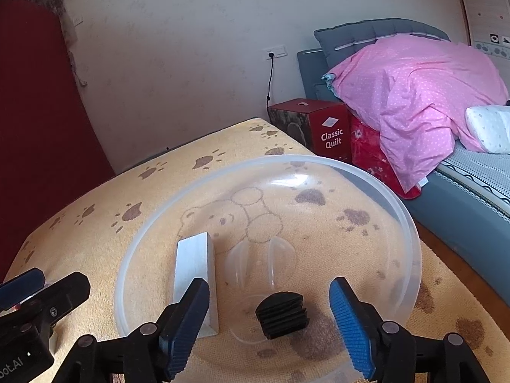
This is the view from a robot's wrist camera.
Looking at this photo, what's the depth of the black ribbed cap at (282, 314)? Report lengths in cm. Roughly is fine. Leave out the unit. 13
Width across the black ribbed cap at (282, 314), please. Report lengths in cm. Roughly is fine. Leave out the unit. 3
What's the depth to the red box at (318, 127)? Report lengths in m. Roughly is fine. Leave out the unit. 1.20
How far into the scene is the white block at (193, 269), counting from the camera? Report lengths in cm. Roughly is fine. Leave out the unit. 17
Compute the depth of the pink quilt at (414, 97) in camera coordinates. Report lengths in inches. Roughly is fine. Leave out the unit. 30
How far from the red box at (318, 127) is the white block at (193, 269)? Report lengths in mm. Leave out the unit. 1212
